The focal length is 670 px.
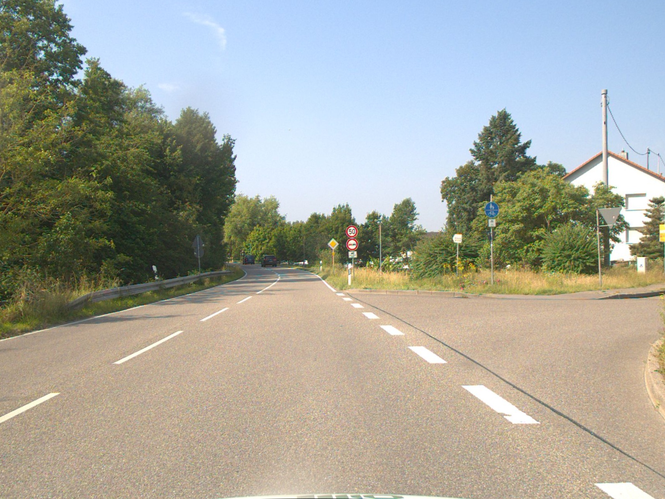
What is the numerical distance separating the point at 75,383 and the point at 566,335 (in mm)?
7512

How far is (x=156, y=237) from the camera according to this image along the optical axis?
48816 millimetres

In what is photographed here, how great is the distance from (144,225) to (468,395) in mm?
42224

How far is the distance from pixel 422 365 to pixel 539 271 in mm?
23769

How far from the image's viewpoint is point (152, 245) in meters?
44.2

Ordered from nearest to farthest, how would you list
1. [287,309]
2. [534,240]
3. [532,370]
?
[532,370] < [287,309] < [534,240]

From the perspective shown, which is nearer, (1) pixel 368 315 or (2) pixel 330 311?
(1) pixel 368 315

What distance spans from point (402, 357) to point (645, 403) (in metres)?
3.57

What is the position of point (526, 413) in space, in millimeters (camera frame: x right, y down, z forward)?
(1732, 1401, 6061)

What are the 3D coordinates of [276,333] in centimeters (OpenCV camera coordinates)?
(-104, 148, 1242)

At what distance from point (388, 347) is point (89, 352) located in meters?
4.68

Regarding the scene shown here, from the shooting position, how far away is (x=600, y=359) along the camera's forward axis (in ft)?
28.1

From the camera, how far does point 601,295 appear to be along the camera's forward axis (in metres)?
21.9

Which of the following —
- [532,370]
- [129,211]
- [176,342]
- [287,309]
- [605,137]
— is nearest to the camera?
[532,370]

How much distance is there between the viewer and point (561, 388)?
7.03 metres

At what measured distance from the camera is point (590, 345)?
10.0 meters

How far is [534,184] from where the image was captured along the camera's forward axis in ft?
117

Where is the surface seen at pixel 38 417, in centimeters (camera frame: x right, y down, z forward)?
(-274, 149, 619)

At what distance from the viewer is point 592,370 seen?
25.9 ft

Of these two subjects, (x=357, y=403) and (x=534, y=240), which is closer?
(x=357, y=403)

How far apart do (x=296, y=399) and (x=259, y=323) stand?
24.7 ft

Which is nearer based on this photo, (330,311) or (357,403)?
(357,403)

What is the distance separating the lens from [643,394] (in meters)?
6.64
